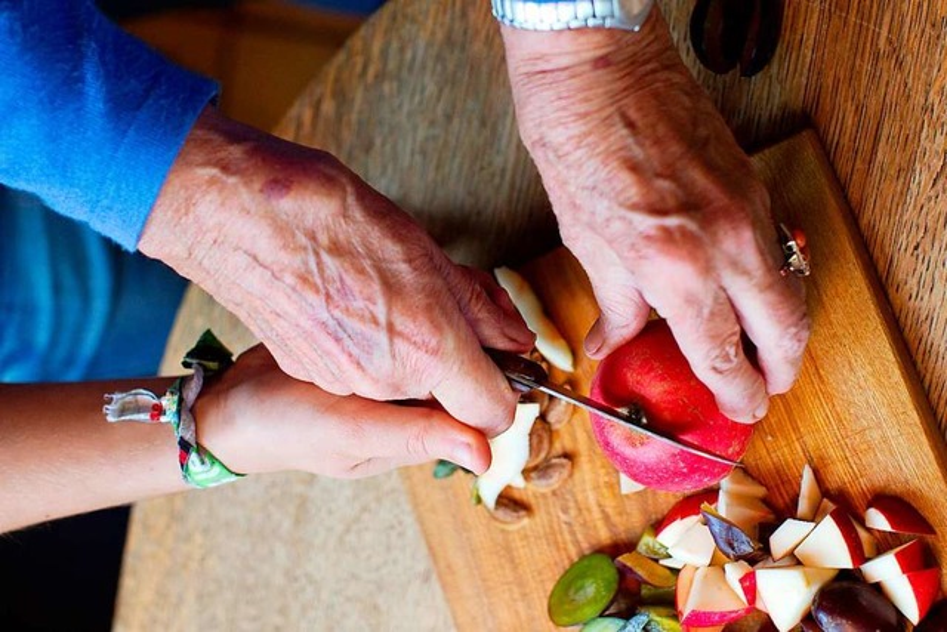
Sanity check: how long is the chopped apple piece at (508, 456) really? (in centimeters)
5.8cm

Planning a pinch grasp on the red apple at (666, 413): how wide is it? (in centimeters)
7.5cm

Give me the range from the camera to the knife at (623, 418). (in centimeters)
69.8cm

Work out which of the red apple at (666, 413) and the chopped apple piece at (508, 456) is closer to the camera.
the red apple

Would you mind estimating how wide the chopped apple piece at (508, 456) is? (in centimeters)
2.0cm

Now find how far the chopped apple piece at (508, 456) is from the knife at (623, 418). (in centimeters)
12.1cm

